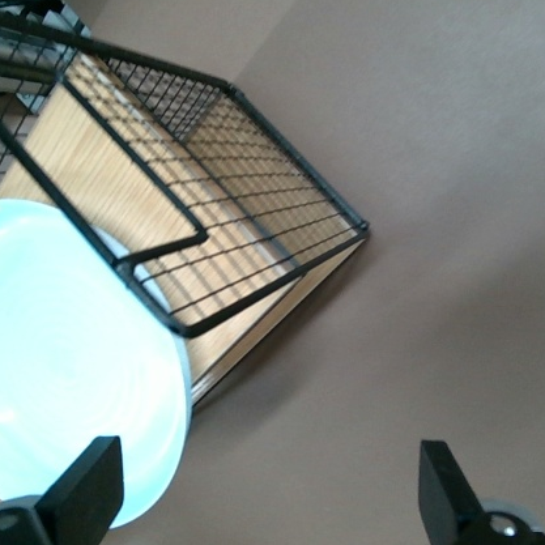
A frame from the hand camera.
1. Hey, is the plate at (33,357) within 13 centimetres of your fingertips right now? Return a boolean.
False
